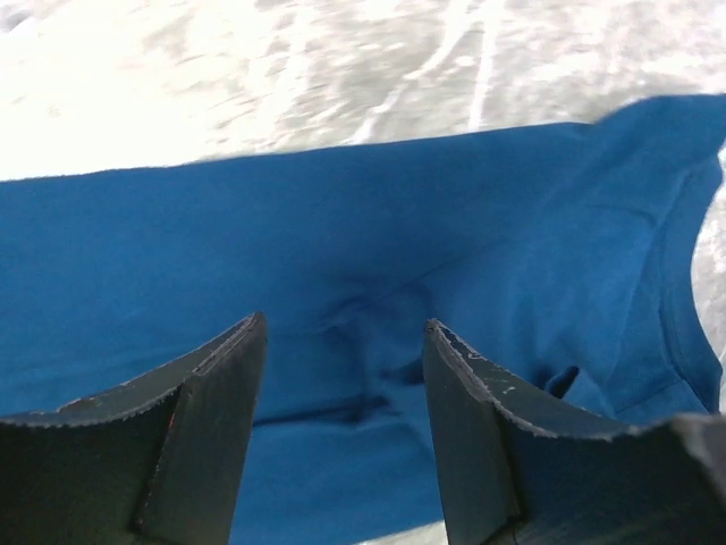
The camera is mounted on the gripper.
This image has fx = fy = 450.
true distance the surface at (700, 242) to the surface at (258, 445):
30.2 cm
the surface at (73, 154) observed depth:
19.6 cm
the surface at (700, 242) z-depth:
28.6 cm
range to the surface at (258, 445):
23.5 cm
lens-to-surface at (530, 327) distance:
25.9 cm
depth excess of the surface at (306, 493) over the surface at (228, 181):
3.8 cm
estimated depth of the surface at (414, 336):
23.4 cm
